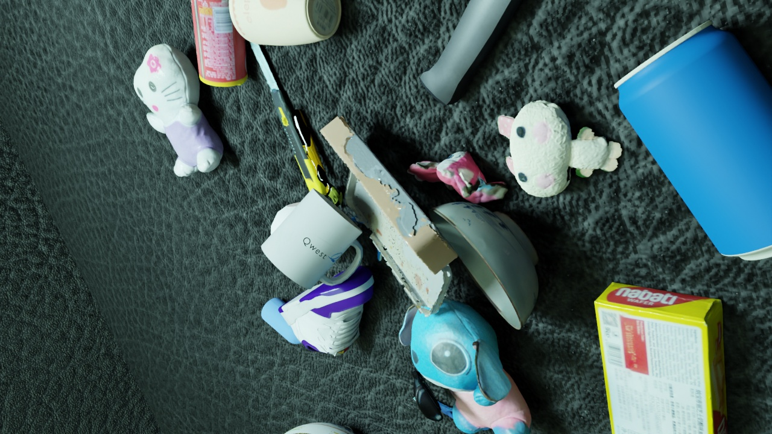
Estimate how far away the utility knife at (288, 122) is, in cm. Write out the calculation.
Edge pixels: (257, 44), (324, 195)
True size parallel to the image plane ≈ 22.9 cm
Size in pixels = √((324 - 257)² + (195 - 44)²) = 165 px
Focal length ≈ 550 px
Depth = focal length · true size / size in pixels = 550 · 22.9 / 165 = 76.3 cm
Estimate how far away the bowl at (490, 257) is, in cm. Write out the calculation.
Edge pixels: (440, 205), (526, 321)
True size parallel to the image plane ≈ 14.3 cm
Size in pixels = √((526 - 440)² + (321 - 205)²) = 144 px
Depth = focal length · true size / size in pixels = 550 · 14.3 / 144 = 54.6 cm
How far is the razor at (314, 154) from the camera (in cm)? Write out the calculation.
Edge pixels: (296, 110), (341, 204)
True size parallel to the image plane ≈ 14.1 cm
Size in pixels = √((341 - 296)² + (204 - 110)²) = 104 px
Depth = focal length · true size / size in pixels = 550 · 14.1 / 104 = 74.6 cm
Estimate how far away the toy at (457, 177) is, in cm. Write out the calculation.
Edge pixels: (417, 162), (502, 198)
True size parallel to the image plane ≈ 9.4 cm
Size in pixels = √((502 - 417)² + (198 - 162)²) = 92 px
Depth = focal length · true size / size in pixels = 550 · 9.4 / 92 = 56.2 cm
